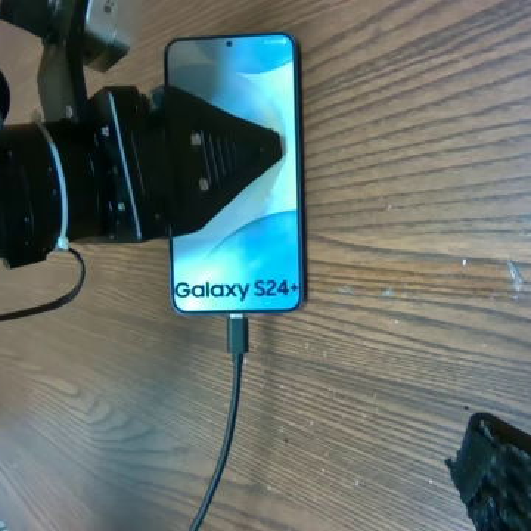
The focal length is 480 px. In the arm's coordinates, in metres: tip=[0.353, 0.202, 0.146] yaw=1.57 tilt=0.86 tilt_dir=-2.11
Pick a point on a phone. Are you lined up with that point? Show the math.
Phone: at (238, 260)
Going straight down, the gripper lands at: (490, 336)
Error right in the image ~ -0.129 m
Error up in the image ~ 0.031 m
Image right, in the arm's axes = (cos(yaw), sin(yaw)) = (cos(1.57), sin(1.57)) = (0.001, 1.000)
Image up, in the arm's axes = (-sin(yaw), cos(yaw)) = (-1.000, 0.001)
Move = error right * image right + error up * image up = -0.129 * (0.001, 1.000) + 0.031 * (-1.000, 0.001) = (-0.031, -0.129) m
Target = tip + move = (0.353, 0.202) + (-0.031, -0.129) = (0.322, 0.073) m
Distance to move = sqrt((-0.031)**2 + (-0.129)**2) = 0.133 m
Lined up (within 0.02 m)? 0.133 >= 0.02, so no
